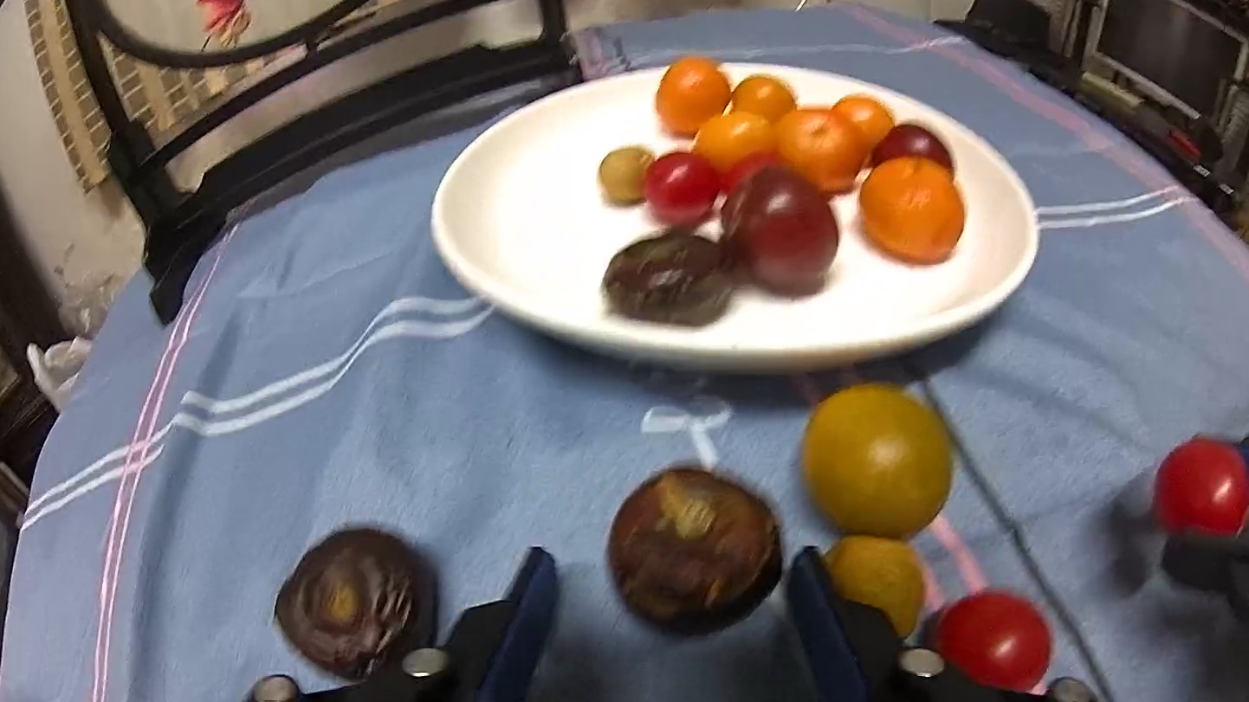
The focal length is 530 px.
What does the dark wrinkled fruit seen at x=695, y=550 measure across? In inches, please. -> 1.6
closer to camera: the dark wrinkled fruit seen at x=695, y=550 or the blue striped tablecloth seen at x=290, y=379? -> dark wrinkled fruit
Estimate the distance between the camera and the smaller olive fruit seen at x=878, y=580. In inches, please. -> 4.2
